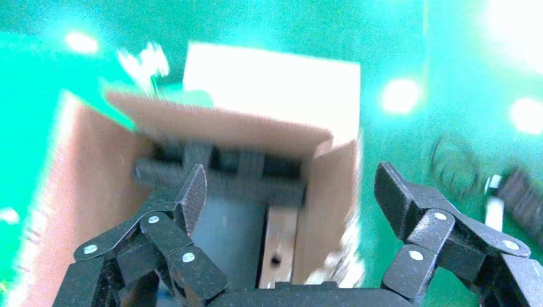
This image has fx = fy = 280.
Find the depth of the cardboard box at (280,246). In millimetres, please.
Roughly 451 millimetres from the viewpoint.
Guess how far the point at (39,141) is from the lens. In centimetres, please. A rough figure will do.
Close to 43 centimetres.
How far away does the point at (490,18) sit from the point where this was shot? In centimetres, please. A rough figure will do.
It's 53 centimetres away.
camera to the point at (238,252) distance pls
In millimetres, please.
Close to 445 millimetres.
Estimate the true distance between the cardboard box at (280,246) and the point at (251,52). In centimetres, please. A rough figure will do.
Looks like 33 centimetres.
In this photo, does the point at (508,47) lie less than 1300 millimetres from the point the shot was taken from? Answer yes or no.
yes
